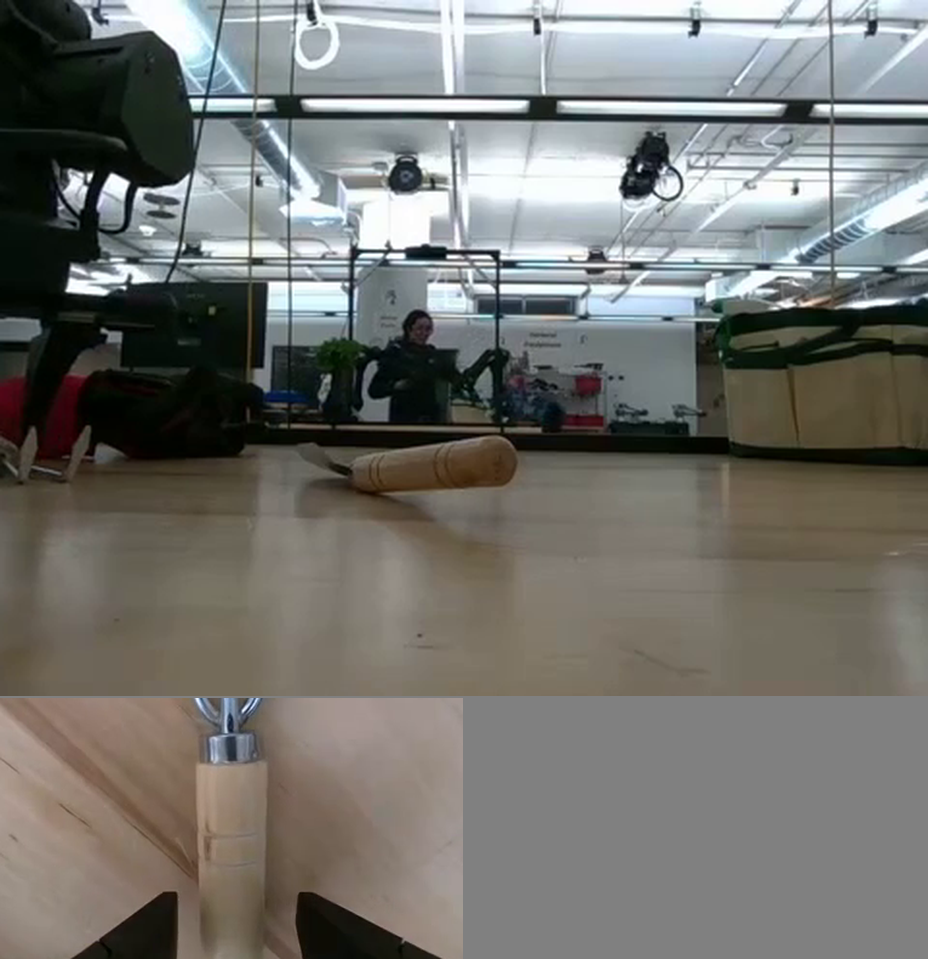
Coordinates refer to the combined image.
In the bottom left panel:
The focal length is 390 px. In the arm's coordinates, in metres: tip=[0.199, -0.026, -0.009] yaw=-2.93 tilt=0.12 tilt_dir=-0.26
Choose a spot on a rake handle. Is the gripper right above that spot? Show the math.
Rake handle: pixel (228, 890)
Where the gripper would land: (240, 913)
Offset right in the image ≈ -0.003 m
Offset up in the image ≈ 0.010 m
Image right, in the arm's axes = (cos(yaw), sin(yaw)) = (cos(-2.93), sin(-2.93)) = (-0.978, -0.210)
Image up, in the arm's axes = (-sin(yaw), cos(yaw)) = (0.210, -0.978)
Move = offset right × image right + offset up × image up = -0.003 × (-0.978, -0.210) + 0.010 × (0.210, -0.978) = (0.005, -0.009) m
Goal = tip + move = (0.199, -0.026) + (0.005, -0.009) = (0.204, -0.035) m
Length of the move = √(0.005² + (-0.009)²) = 0.010 m
Lined up (within 0.02 m)? 0.010 < 0.02, so yes
